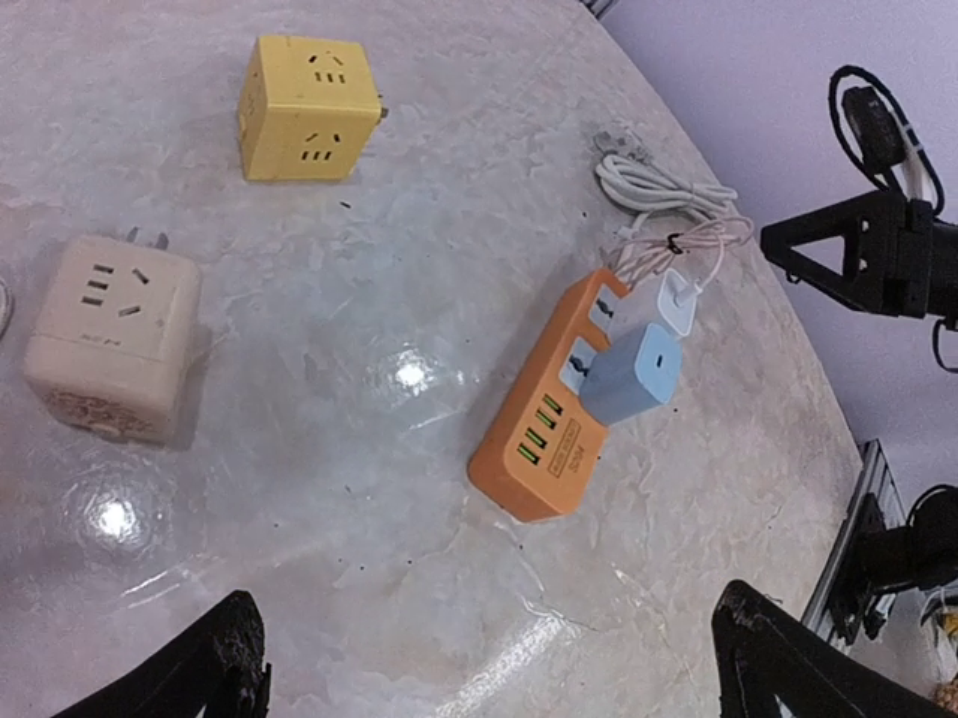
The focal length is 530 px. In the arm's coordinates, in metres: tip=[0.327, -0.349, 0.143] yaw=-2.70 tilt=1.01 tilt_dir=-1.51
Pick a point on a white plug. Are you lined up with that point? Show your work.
White plug: at (108, 350)
Where the gripper would land if lowered vertically: (322, 605)
Error right in the image ~ -0.094 m
Error up in the image ~ 0.071 m
Image right, in the arm's axes = (cos(yaw), sin(yaw)) = (cos(-2.70), sin(-2.70)) = (-0.904, -0.427)
Image up, in the arm's axes = (-sin(yaw), cos(yaw)) = (0.427, -0.904)
Move = error right * image right + error up * image up = -0.094 * (-0.904, -0.427) + 0.071 * (0.427, -0.904) = (0.115, -0.024) m
Goal = tip + move = (0.327, -0.349) + (0.115, -0.024) = (0.442, -0.373) m
Distance to move = sqrt(0.115**2 + (-0.024)**2) = 0.117 m
Lined up (within 0.02 m)? 0.117 >= 0.02, so no
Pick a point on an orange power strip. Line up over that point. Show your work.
Orange power strip: at (533, 462)
Where the gripper would land if lowered vertically: (322, 605)
Error right in the image ~ 0.088 m
Error up in the image ~ 0.067 m
Image right, in the arm's axes = (cos(yaw), sin(yaw)) = (cos(-2.70), sin(-2.70)) = (-0.904, -0.427)
Image up, in the arm's axes = (-sin(yaw), cos(yaw)) = (0.427, -0.904)
Move = error right * image right + error up * image up = 0.088 * (-0.904, -0.427) + 0.067 * (0.427, -0.904) = (-0.051, -0.098) m
Goal = tip + move = (0.327, -0.349) + (-0.051, -0.098) = (0.276, -0.447) m
Distance to move = sqrt((-0.051)**2 + (-0.098)**2) = 0.110 m
Already lined up (within 0.02 m)? 0.110 >= 0.02, so no
